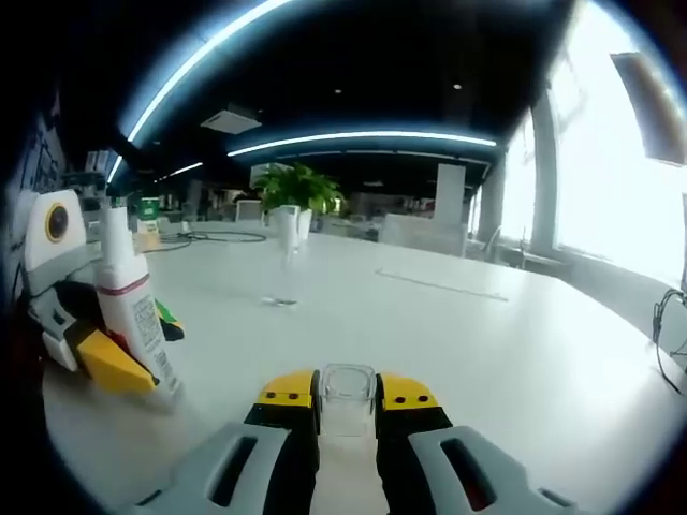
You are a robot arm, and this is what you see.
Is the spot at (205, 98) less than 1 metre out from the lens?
Nope
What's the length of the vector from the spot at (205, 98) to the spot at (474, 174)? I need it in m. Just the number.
5.49
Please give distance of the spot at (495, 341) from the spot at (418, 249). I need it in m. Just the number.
0.92
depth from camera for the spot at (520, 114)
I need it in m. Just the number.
2.03
